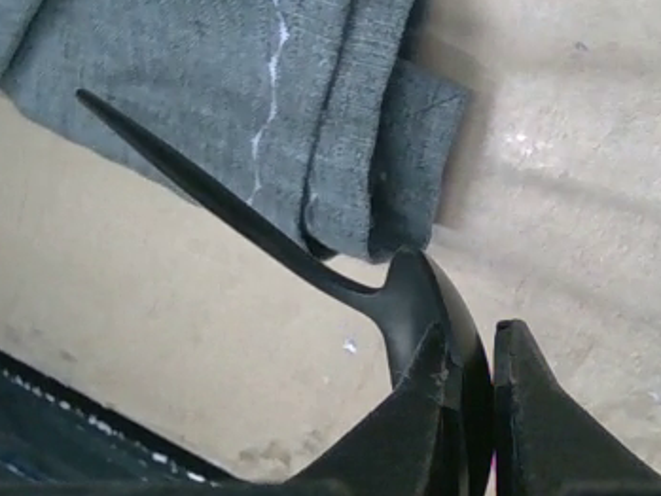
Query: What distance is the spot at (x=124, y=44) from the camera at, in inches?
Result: approx. 10.6 in
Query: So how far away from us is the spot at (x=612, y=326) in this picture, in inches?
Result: approx. 9.2 in
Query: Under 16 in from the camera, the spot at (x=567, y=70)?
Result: yes
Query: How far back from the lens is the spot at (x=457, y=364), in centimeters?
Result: approx. 11.7 cm
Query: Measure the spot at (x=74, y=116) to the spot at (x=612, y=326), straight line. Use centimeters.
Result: approx. 18.9 cm
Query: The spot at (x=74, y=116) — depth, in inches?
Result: approx. 11.5 in
